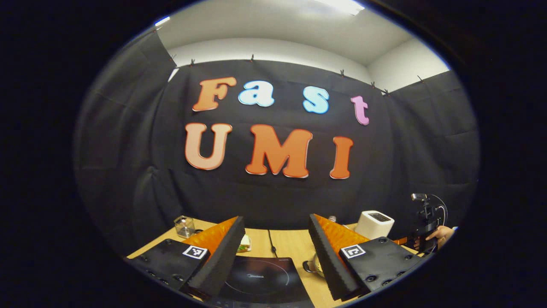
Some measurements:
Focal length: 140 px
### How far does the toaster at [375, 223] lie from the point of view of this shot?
The toaster at [375, 223] sits about 43.8 centimetres away.

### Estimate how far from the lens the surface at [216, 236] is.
Approximately 9.7 centimetres.

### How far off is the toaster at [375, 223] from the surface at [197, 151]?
Straight line: 107.1 centimetres.

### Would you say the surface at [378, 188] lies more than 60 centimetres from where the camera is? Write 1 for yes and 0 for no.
1

